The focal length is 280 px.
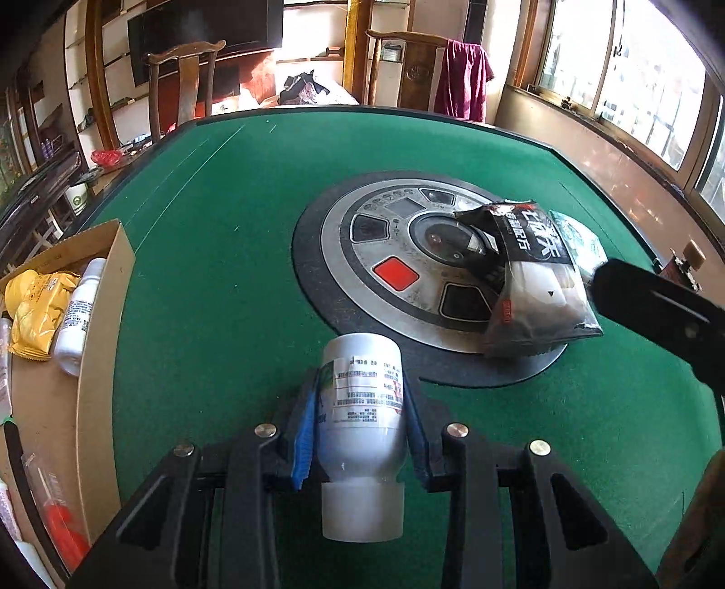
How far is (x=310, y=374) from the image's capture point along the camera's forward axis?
0.11m

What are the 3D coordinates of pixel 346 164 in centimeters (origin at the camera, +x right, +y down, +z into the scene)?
(-1.6, -15.1, 27.2)

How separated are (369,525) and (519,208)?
0.19 meters

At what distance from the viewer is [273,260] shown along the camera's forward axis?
176 millimetres

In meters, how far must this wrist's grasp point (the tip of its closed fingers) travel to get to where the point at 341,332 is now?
0.03

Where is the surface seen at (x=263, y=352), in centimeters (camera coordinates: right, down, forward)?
(-5.1, 2.4, 13.6)

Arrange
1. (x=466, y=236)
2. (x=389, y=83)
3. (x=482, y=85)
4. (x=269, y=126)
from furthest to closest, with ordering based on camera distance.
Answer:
(x=389, y=83)
(x=482, y=85)
(x=269, y=126)
(x=466, y=236)

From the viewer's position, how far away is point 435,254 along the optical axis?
7.35 inches

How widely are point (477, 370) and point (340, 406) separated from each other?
0.266 ft

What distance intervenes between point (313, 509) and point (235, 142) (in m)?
0.43

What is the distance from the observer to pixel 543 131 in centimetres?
113.4

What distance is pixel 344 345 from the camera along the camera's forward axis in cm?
10.2

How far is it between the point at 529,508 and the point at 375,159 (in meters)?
0.32

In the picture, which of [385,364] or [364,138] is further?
[364,138]

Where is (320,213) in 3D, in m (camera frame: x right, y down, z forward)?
(-0.033, -0.073, 0.210)

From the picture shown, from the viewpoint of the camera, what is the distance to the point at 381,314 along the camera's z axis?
0.506 ft

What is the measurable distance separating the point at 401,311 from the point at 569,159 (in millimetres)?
633

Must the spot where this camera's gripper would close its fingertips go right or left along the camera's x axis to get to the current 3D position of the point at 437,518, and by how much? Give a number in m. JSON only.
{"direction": "right", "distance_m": 0.033}

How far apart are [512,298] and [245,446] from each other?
0.13m

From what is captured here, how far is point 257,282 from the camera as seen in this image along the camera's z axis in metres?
0.16

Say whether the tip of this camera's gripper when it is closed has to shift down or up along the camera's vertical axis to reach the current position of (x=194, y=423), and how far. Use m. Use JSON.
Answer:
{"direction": "down", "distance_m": 0.022}

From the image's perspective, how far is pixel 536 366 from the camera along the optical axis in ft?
0.46

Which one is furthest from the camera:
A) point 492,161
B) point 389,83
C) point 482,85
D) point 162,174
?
point 389,83

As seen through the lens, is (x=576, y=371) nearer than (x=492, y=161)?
Yes

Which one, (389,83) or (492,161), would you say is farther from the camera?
(389,83)

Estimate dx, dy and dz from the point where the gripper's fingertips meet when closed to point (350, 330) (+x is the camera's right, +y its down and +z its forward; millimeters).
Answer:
(-5, -21, 16)

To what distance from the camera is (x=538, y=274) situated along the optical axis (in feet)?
0.41
